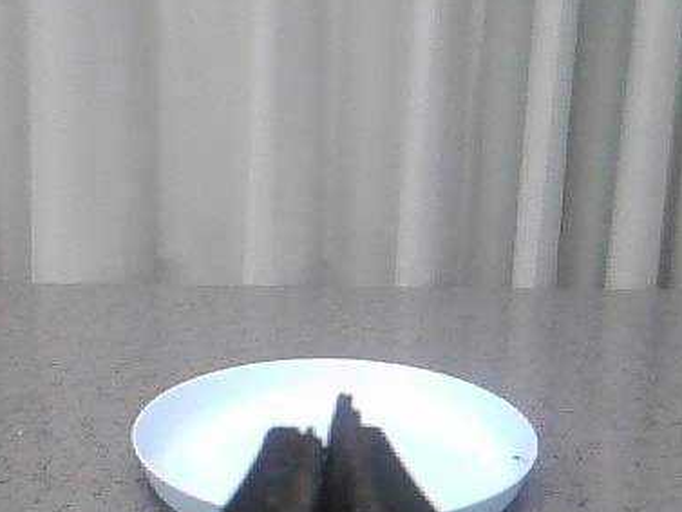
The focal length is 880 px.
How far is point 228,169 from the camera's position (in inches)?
29.75

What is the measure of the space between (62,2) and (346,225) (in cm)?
29.1

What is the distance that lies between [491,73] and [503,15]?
4.7cm

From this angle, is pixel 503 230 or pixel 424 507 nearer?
pixel 424 507

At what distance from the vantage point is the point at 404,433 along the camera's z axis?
0.450 meters

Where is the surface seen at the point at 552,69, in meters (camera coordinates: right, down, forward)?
(0.174, -0.153, 0.742)

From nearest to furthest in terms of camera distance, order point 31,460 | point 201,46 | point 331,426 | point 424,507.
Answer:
point 424,507
point 331,426
point 31,460
point 201,46

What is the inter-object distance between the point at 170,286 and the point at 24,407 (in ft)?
0.949

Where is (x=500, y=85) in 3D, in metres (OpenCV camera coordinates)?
(0.134, -0.143, 0.756)

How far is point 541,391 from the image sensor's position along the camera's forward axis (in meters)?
0.526

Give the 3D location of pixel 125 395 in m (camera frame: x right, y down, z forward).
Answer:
(-0.122, 0.079, 0.501)

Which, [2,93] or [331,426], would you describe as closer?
[331,426]

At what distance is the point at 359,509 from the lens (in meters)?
0.094

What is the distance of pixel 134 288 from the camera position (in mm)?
749

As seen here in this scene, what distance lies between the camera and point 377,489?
0.099 metres

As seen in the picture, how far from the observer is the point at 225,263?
77.4cm

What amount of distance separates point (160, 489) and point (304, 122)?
1.461 ft

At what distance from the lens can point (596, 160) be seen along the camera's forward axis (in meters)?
0.785

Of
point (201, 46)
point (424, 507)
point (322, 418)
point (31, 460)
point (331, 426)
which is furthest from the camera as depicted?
point (201, 46)

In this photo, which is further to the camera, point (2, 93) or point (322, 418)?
point (2, 93)

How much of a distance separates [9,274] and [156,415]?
402 millimetres

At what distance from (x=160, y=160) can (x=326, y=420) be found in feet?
1.216

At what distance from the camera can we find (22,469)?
40.2 centimetres
